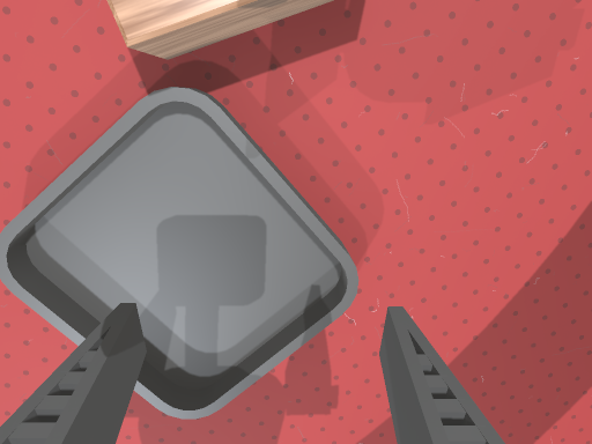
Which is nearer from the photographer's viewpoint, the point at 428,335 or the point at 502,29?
the point at 502,29

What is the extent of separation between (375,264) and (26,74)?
18.2cm

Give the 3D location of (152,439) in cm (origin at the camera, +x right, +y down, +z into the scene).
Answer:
(-8.3, 12.5, 24.1)

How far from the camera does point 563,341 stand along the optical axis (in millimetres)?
244

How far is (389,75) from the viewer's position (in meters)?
0.191

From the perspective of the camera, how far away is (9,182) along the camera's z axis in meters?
0.191

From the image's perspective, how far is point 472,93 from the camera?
0.644 ft

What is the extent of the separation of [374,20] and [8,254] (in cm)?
19.0

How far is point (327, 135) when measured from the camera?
0.646 ft

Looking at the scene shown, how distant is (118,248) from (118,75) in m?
0.079

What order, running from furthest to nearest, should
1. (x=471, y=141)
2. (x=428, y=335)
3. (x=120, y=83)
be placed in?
(x=428, y=335)
(x=471, y=141)
(x=120, y=83)

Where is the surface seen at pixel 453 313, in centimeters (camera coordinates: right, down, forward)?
(8.7, 5.1, 23.2)

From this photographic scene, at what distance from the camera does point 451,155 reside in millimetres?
205

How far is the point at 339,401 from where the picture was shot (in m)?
0.244

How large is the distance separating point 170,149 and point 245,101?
0.040 metres

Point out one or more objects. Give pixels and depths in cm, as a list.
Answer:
- tray (182, 251): 20.5 cm

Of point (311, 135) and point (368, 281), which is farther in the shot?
point (368, 281)

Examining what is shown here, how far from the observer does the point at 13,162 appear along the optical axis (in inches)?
7.43
